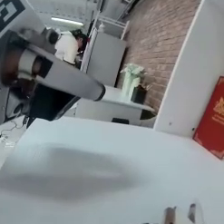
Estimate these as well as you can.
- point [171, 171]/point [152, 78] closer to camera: Point [171, 171]
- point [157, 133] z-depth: 45.2 centimetres
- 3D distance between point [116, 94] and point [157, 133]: 89.9 centimetres
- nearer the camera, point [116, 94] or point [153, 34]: Point [116, 94]
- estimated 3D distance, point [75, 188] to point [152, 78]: 127.5 centimetres
